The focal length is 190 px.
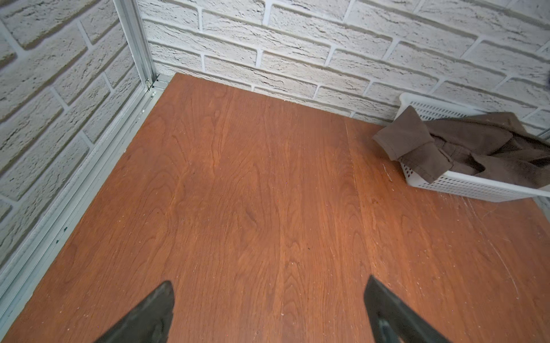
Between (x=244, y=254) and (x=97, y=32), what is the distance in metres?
0.49

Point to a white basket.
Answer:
[464, 187]

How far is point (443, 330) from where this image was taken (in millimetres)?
340

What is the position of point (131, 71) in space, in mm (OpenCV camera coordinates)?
(-357, -252, 493)

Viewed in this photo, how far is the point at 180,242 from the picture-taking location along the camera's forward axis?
32.5 centimetres

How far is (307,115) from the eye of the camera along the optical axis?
22.19 inches

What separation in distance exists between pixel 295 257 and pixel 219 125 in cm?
33.1

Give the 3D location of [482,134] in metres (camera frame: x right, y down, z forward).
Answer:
(0.583, -0.110, 0.529)

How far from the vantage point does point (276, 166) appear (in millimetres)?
446

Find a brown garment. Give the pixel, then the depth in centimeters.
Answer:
(447, 142), 53.2 centimeters

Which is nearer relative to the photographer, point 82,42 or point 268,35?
point 82,42

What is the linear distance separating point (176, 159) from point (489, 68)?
2.495 ft

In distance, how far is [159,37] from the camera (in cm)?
49.1

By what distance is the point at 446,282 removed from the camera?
38.8cm

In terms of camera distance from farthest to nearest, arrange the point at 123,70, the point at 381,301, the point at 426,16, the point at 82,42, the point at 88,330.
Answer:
the point at 123,70
the point at 426,16
the point at 82,42
the point at 88,330
the point at 381,301

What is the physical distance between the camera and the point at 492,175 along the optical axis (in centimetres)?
43.9

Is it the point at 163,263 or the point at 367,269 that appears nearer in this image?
the point at 163,263

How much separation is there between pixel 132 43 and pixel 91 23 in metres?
0.11

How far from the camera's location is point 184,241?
12.86 inches
